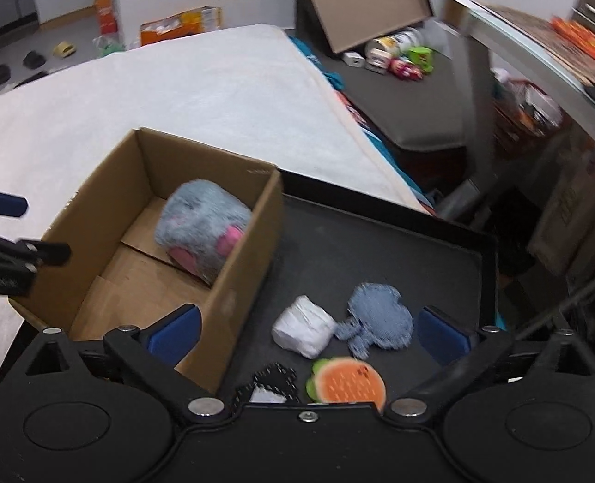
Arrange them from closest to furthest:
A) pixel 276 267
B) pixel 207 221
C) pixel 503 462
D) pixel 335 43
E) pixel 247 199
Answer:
pixel 503 462 < pixel 207 221 < pixel 247 199 < pixel 276 267 < pixel 335 43

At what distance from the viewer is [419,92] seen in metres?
0.629

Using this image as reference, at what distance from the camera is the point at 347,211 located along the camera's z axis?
0.377 m

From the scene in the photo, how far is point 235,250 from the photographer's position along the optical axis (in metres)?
0.231

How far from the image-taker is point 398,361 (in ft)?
0.950

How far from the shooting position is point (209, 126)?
45.8cm

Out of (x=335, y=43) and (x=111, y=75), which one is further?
(x=335, y=43)

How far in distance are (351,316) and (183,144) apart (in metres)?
0.218

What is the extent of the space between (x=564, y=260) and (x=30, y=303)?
763 mm

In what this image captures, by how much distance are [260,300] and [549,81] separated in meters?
0.334

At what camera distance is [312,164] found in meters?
0.420

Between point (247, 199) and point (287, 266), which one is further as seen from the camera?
point (287, 266)

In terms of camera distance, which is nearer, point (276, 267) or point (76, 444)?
point (76, 444)

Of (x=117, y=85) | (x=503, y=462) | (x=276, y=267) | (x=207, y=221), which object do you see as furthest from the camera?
(x=117, y=85)

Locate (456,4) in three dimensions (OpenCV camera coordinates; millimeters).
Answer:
(166, -249, 271)

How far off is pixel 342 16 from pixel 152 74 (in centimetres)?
41.7

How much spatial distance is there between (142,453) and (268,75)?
0.590m

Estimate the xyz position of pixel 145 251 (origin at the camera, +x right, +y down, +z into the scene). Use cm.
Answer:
(-15.2, 1.1, 32.1)

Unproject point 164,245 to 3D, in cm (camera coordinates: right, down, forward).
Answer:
(-11.3, 0.4, 27.8)

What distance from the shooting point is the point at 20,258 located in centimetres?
15.5

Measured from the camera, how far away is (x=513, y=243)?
60.9cm

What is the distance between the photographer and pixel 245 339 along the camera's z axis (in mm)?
294

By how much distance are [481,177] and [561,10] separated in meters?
0.444
